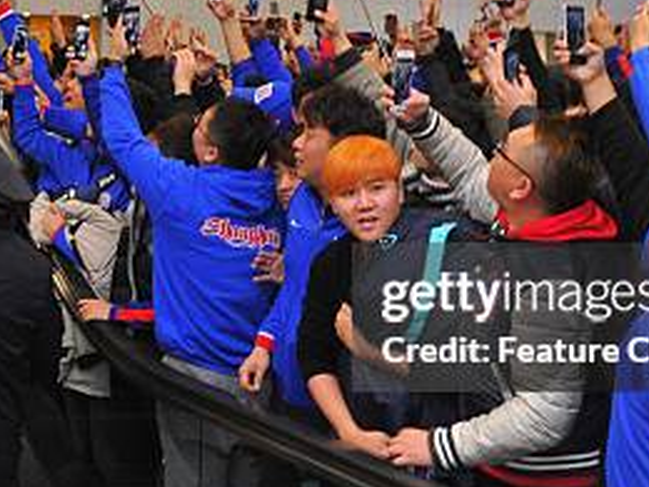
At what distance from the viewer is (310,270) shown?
14.0ft

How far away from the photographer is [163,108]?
769cm

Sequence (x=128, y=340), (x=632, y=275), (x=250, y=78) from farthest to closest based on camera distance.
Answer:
(x=250, y=78), (x=128, y=340), (x=632, y=275)

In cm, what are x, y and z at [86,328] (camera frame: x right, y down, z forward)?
(-78, 28, 533)

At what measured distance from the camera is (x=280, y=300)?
4562 mm

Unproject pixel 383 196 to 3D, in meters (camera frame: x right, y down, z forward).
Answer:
(0.15, -0.12, 4.10)

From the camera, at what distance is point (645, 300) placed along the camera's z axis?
3659 mm

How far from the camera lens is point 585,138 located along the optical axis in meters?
4.12

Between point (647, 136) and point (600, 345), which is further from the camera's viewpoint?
point (647, 136)

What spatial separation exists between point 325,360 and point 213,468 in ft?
2.42

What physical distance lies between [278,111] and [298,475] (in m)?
1.85

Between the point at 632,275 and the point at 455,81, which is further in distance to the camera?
the point at 455,81

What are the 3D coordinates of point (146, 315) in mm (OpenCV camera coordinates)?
(-576, 234, 5273)

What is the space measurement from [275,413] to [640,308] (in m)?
1.43

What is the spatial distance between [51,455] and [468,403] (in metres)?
1.85

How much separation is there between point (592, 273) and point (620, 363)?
0.21m

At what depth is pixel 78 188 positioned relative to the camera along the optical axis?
635 cm

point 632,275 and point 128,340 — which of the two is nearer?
point 632,275

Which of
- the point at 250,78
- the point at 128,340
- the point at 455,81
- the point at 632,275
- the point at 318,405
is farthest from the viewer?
the point at 455,81

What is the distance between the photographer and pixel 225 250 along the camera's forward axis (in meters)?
4.88

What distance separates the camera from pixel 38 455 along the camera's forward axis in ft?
17.5

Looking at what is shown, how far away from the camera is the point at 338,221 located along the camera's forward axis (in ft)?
14.4

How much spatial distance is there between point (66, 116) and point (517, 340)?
10.8 feet
